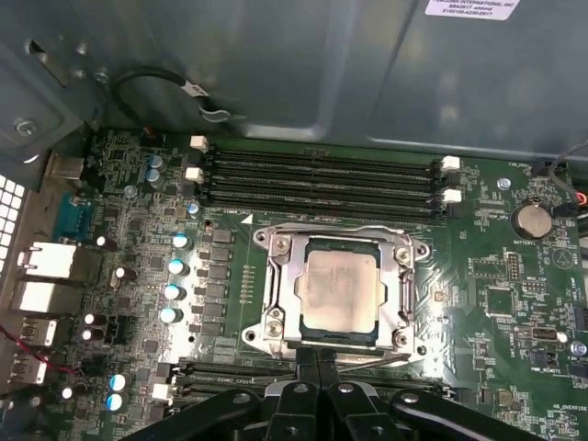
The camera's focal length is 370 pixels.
Prompt: Say the depth of the point at (354,247). In mm, please.
Response: 212 mm

Prompt: What's the depth to the point at (366,374) (mm)?
Response: 193 mm

Prompt: Work out how far the point at (229,114) is from the camera's viewpoint. In mm, please.
Response: 210 mm

Prompt: distance camera the point at (78,117)
In mm, please.
Response: 175 mm

Prompt: What's the distance to the point at (300,300) from the camera position (mm)?
Response: 198 mm

Prompt: does the point at (265,88) exceed 78 mm in distance from the camera
True or false?
Response: true

Prompt: Find the depth of the point at (257,363). In mm, please.
Response: 196 mm

